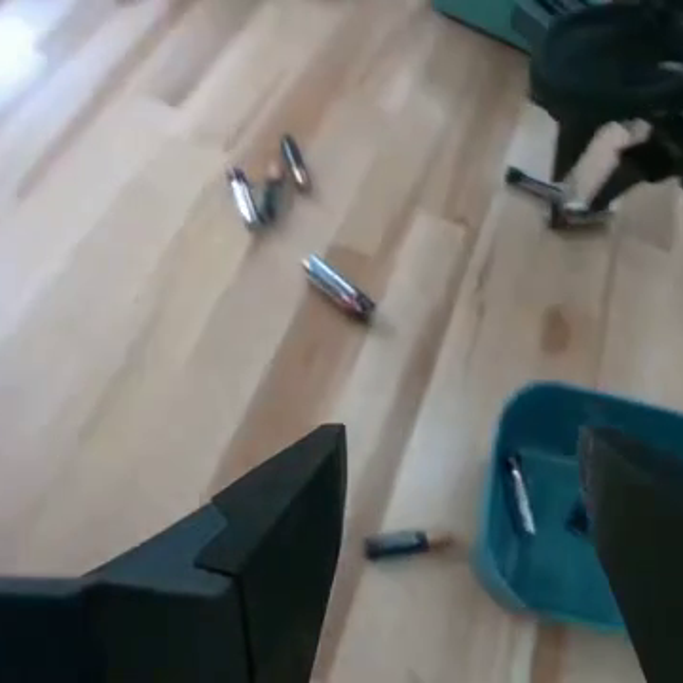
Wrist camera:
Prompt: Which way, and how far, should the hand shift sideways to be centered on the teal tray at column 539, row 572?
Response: Right by 5.2 cm

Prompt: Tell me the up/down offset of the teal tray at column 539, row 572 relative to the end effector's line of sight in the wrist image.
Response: Down by 15.9 cm

